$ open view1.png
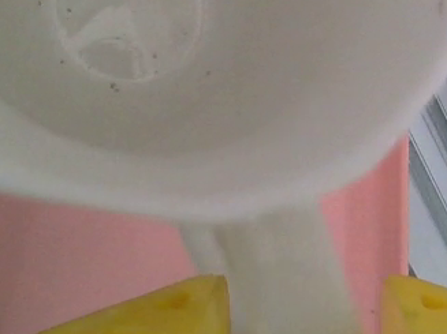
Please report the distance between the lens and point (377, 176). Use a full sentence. In this image, the depth of point (377, 176) is roughly 185 mm.
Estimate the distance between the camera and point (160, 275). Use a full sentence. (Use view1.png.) Point (160, 275) sits 176 mm from the camera.
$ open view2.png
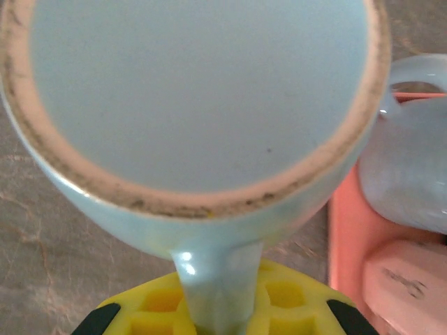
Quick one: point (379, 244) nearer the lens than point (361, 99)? No
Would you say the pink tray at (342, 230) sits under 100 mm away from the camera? No
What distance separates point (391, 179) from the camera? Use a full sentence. Point (391, 179) lies at roughly 191 mm from the camera.
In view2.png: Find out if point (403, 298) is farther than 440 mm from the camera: No
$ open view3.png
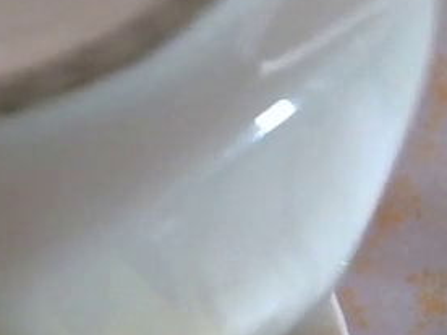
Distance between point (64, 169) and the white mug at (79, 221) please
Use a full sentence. Going straight from point (64, 169) to the white mug at (79, 221) covers 5 mm.
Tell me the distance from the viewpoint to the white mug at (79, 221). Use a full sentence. The white mug at (79, 221) is at a depth of 54 mm.
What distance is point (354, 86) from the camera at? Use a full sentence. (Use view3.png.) The camera sees point (354, 86) at a depth of 69 mm.
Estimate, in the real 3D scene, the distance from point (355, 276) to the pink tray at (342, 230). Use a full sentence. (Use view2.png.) The vector from point (355, 276) to the pink tray at (342, 230) has a length of 42 mm.
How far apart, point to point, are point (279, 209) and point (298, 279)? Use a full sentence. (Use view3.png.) Going straight from point (279, 209) to point (298, 279) covers 11 mm.
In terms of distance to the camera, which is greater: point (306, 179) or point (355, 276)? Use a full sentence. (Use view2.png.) Of point (306, 179) and point (355, 276), the more distant from the viewpoint is point (355, 276).
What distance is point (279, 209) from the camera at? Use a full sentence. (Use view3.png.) Measured from the camera, point (279, 209) is 67 mm away.
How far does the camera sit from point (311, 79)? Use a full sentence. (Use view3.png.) The z-distance from the camera to point (311, 79) is 65 mm.
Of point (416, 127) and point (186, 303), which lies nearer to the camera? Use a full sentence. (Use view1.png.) The nearer to the camera, of point (416, 127) and point (186, 303), is point (186, 303).
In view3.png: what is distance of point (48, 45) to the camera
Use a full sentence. The depth at point (48, 45) is 53 mm.
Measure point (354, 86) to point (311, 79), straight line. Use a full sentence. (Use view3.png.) The distance of point (354, 86) from point (311, 79) is about 6 mm.
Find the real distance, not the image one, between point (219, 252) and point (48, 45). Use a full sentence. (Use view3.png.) Measured point to point, point (219, 252) and point (48, 45) are 26 mm apart.
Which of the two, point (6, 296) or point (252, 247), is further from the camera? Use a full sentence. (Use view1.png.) When point (6, 296) and point (252, 247) are compared by camera distance, the farther is point (6, 296).
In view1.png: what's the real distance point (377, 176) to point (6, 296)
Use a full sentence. The actual distance between point (377, 176) and point (6, 296) is close to 121 mm.
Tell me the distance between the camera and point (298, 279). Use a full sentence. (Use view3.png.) From the look of it, point (298, 279) is 73 mm from the camera.
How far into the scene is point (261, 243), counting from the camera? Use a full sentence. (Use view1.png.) Along the camera's viewing axis, point (261, 243) is 80 mm out.
